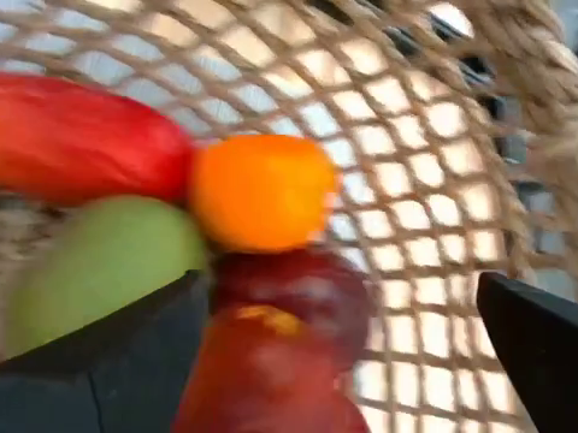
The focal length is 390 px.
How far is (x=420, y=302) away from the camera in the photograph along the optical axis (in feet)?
0.738

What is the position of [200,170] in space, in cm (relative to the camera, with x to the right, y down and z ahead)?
(-4.3, -2.3, 19.2)

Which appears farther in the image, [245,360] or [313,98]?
[313,98]

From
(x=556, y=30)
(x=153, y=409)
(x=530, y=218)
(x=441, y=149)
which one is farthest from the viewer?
(x=441, y=149)

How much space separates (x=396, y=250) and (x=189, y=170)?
130mm

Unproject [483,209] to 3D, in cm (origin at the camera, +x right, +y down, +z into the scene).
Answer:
(9.6, -0.3, 18.6)

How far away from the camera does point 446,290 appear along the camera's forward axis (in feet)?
0.695

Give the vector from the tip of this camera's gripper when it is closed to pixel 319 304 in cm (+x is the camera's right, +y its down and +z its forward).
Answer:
(-0.1, 2.5, 8.5)

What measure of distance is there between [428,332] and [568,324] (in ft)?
0.520

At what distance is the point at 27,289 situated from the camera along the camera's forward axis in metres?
0.158

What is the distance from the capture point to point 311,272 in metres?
0.198

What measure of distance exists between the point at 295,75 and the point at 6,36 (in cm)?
13.3

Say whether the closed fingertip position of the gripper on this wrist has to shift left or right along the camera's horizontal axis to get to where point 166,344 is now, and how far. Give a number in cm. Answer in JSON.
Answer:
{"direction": "left", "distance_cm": 4.2}

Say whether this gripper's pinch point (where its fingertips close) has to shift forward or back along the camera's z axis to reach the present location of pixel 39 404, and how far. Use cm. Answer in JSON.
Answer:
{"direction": "back", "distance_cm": 5.9}

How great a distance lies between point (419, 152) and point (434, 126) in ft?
0.053

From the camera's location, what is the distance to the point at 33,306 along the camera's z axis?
15.4 cm

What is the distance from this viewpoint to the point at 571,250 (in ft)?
0.508

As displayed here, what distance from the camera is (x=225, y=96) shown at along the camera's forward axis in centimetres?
22.5

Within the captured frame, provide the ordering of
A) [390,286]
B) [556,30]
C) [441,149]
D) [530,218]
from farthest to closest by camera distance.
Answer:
1. [390,286]
2. [441,149]
3. [530,218]
4. [556,30]

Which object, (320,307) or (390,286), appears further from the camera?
(390,286)

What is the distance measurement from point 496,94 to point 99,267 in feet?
0.581

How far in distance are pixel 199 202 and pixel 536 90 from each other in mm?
151

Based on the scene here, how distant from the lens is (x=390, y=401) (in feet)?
0.738

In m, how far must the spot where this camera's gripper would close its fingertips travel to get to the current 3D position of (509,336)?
0.042

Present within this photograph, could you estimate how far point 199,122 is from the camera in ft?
0.771

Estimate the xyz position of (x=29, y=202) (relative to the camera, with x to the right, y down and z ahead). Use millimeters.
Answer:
(-134, -7, 208)

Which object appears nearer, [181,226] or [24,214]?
[181,226]
